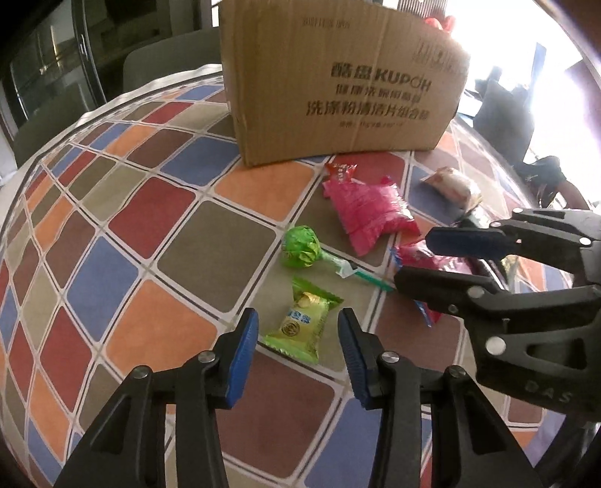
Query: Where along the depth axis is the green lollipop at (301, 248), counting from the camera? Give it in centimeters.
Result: 13.1 centimeters
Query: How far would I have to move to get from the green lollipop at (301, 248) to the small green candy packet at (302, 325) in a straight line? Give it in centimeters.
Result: 4.3 centimeters
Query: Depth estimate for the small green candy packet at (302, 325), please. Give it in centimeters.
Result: 11.8 centimeters
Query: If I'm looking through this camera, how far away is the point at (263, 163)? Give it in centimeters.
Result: 18.9 centimeters
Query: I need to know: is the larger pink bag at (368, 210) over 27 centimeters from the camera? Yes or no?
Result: no
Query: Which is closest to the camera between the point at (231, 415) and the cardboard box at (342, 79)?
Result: the point at (231, 415)
